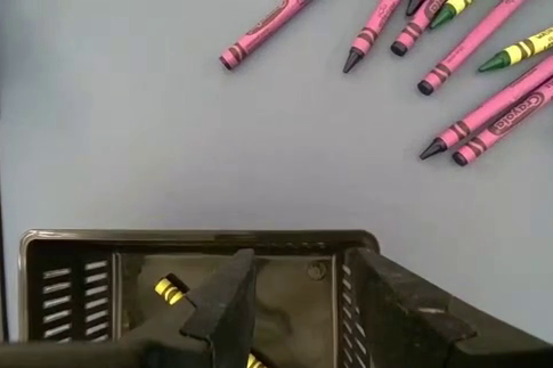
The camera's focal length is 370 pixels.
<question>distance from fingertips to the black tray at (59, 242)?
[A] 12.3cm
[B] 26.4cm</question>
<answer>[A] 12.3cm</answer>
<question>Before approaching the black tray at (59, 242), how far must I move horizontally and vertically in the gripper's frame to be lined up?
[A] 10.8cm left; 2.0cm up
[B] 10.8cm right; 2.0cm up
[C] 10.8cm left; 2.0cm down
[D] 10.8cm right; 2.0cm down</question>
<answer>[C] 10.8cm left; 2.0cm down</answer>
